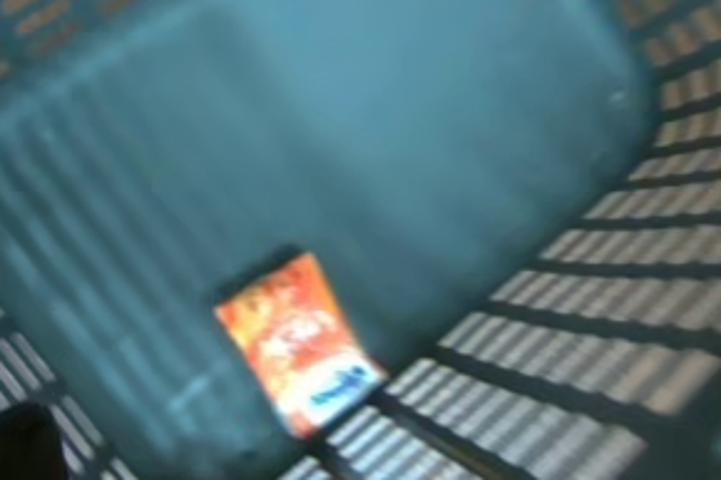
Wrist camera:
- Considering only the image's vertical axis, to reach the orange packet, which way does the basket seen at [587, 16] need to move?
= down
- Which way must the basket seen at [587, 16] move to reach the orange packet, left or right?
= left
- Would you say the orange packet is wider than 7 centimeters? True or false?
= False.
